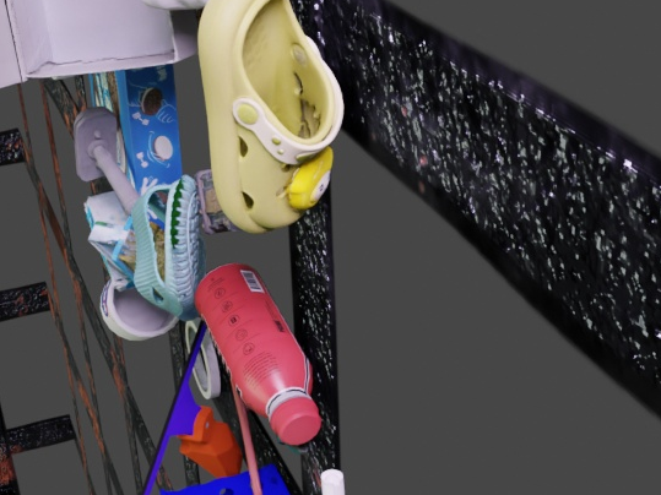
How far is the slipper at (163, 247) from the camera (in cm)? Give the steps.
Opposite edges: (181, 175), (185, 320)
Physical span across the view ≈ 13.6 cm
Span in pixels = sqrt((185 - 181)^2 + (320 - 175)^2) = 145 px
Focal length ≈ 1130 px
Depth = focal length * physical span / span in pixels = 1130 * 13.6 / 145 = 106.0 cm
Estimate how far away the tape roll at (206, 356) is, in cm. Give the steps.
Opposite edges: (198, 321), (204, 399)
Physical span across the view ≈ 8.8 cm
Span in pixels = sqrt((204 - 198)^2 + (399 - 321)^2) = 78 px
Depth = focal length * physical span / span in pixels = 1130 * 8.8 / 78 = 127.5 cm
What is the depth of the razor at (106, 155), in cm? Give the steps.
Opposite edges: (98, 107), (128, 213)
Physical span across the view ≈ 11.4 cm
Span in pixels = sqrt((128 - 98)^2 + (213 - 107)^2) = 110 px
Depth = focal length * physical span / span in pixels = 1130 * 11.4 / 110 = 117.1 cm
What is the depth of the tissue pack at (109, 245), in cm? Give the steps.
Opposite edges: (102, 192), (120, 287)
Physical span across the view ≈ 11.2 cm
Span in pixels = sqrt((120 - 102)^2 + (287 - 192)^2) = 97 px
Depth = focal length * physical span / span in pixels = 1130 * 11.2 / 97 = 130.5 cm
